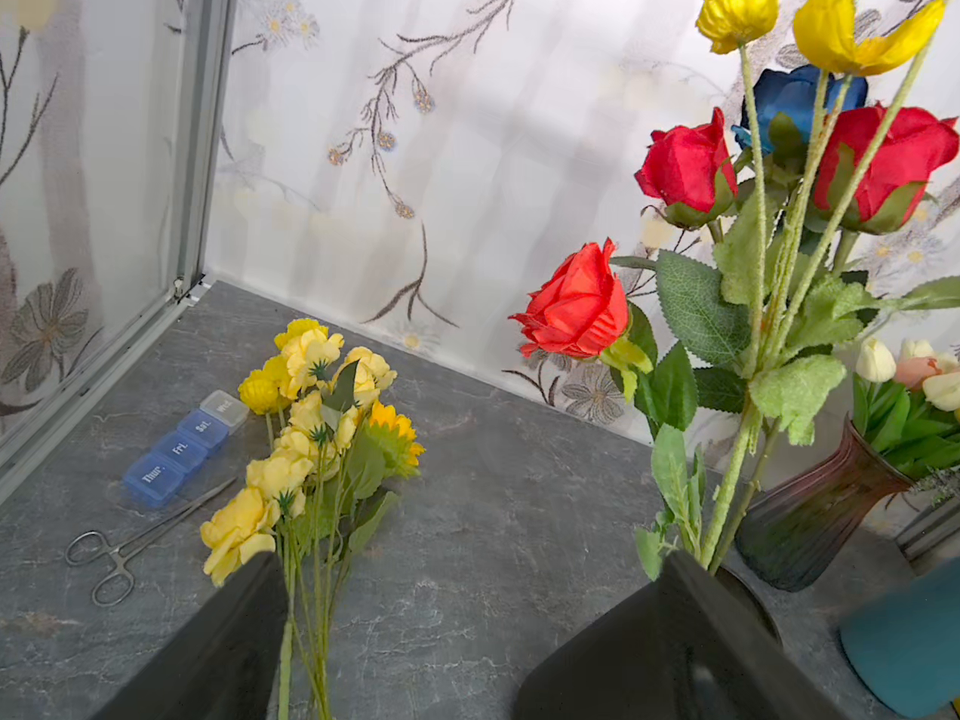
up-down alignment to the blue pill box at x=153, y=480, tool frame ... down by 23 centimetres
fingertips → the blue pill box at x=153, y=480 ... 42 centimetres
